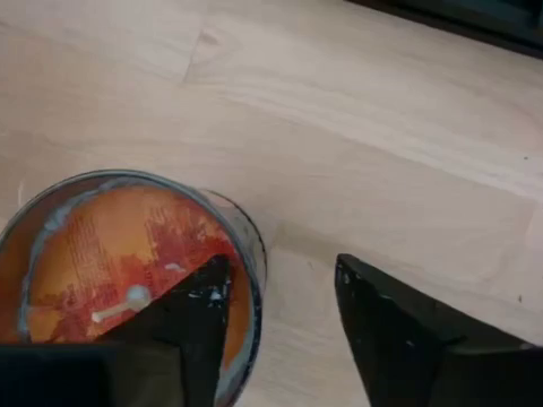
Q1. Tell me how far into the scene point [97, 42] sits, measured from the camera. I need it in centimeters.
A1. 18.3 cm, roughly.

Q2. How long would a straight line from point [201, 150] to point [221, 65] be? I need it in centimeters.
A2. They're about 4.4 cm apart.

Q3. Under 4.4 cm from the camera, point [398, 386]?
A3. No.

